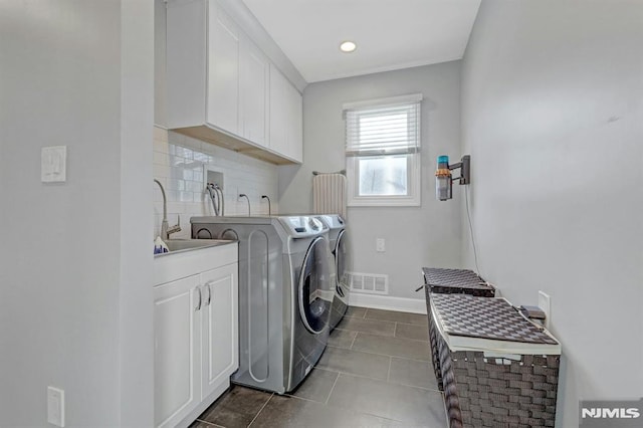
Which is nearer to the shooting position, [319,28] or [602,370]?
[602,370]

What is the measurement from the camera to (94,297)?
88 cm

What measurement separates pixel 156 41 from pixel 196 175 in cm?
90

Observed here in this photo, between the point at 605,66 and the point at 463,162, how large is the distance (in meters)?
1.67

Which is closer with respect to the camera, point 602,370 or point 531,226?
point 602,370

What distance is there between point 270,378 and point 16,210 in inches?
55.7

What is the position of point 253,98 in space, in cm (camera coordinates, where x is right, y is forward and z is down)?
(-57, 230, -97)

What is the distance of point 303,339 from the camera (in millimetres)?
1707

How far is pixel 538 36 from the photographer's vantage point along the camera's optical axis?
104cm

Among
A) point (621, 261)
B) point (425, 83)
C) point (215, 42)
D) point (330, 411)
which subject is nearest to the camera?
point (621, 261)

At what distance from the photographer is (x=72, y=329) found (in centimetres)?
92

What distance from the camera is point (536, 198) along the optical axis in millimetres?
1053

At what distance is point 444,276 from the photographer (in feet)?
5.62

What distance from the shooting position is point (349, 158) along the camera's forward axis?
10.2ft

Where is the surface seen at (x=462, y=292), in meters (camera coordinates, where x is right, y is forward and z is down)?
(0.74, 1.44, 0.42)

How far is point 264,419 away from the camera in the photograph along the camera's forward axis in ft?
4.64

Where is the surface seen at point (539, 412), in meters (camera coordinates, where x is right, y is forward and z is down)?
(0.66, 0.83, 0.60)

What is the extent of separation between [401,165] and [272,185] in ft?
4.89

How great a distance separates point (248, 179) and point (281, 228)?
4.57 ft

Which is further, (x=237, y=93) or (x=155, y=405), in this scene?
(x=237, y=93)

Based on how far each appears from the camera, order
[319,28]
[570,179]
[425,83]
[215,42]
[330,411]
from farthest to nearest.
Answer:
[425,83] > [319,28] > [215,42] > [330,411] > [570,179]

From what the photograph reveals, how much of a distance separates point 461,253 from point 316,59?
2411 millimetres

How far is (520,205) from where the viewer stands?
120 centimetres
